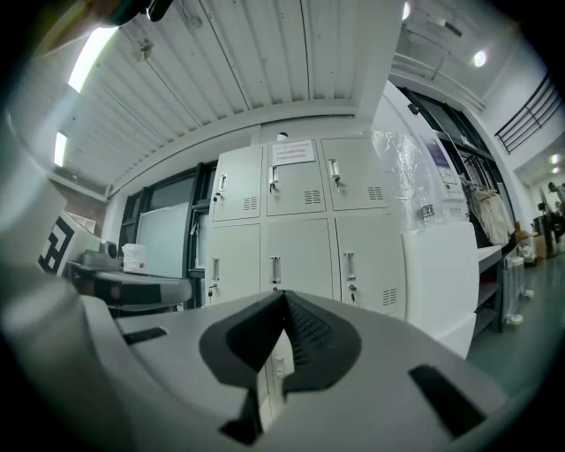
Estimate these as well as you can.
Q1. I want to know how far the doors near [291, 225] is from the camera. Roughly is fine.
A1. 56 cm

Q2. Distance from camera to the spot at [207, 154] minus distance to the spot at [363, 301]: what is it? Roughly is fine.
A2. 116 cm

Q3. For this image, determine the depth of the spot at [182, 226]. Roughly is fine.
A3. 162 cm

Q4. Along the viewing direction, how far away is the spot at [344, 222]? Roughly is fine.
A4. 52 cm

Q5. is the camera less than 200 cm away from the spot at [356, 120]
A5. yes

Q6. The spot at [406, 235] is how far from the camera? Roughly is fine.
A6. 47 cm

